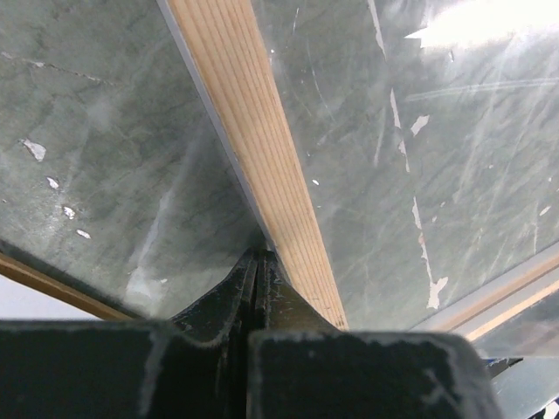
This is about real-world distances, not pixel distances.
[request] From the spot at (368,326), how far is the spot at (191,169)?
[reply] About 0.159 meters apart.
[request] Could you estimate how far the spot at (164,174) is from the camera?
[reply] 0.115 meters, roughly.
[request] Report the point-to-point distance between the spot at (238,17) and the spot at (244,240).
[reply] Just about 0.079 meters.
[request] When you look at this photo, can you tell me which of the two, the spot at (295,319) or the spot at (191,169), is positioned farther away from the camera that took it?
[reply] It would be the spot at (191,169).
[request] What depth would a depth sensor at the camera report for the spot at (244,240)?
[reply] Approximately 0.145 meters.
[request] distance the spot at (295,319) and the spot at (164,174)
[reply] The distance is about 0.062 meters.
[request] depth from camera for the spot at (238,17)
[reply] 0.095 meters.
